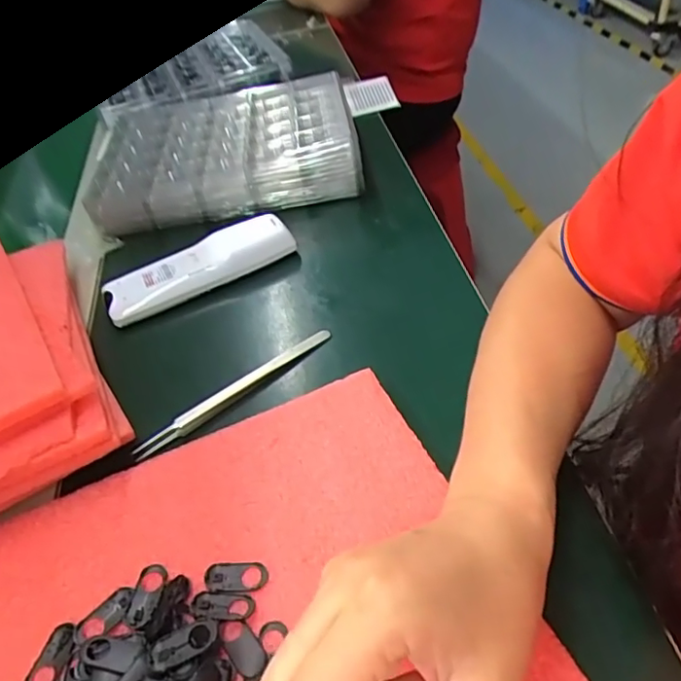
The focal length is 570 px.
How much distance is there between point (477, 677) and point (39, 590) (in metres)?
0.231

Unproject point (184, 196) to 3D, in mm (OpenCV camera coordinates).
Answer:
(-143, -132, 522)

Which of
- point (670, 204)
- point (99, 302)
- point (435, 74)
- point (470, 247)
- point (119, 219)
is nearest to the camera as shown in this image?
point (670, 204)

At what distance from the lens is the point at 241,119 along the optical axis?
2.045ft

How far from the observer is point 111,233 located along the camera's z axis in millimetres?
540

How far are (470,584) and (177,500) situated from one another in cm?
19.1

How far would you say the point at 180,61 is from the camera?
0.837 meters

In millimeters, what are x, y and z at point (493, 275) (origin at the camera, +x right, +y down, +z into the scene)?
(421, -178, 1568)

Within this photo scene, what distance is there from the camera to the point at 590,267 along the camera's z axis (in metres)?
0.314

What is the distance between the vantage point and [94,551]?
310 millimetres

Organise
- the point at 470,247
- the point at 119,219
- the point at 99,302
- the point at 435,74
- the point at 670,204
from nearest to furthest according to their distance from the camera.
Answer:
1. the point at 670,204
2. the point at 99,302
3. the point at 119,219
4. the point at 435,74
5. the point at 470,247

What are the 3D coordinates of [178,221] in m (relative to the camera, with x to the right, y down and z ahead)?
(-0.152, -0.112, 0.535)

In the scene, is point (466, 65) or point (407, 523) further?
point (466, 65)

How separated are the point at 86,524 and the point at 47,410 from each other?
0.068m

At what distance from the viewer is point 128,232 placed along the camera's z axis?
546 millimetres

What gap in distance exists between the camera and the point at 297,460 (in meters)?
0.335

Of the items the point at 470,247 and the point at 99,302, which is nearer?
the point at 99,302

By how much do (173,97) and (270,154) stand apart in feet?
0.925

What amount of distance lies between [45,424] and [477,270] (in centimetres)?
134.7

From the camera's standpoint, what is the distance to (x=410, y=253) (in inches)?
18.92

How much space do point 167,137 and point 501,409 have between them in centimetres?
50.0

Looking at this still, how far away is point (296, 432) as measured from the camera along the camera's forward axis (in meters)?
0.349
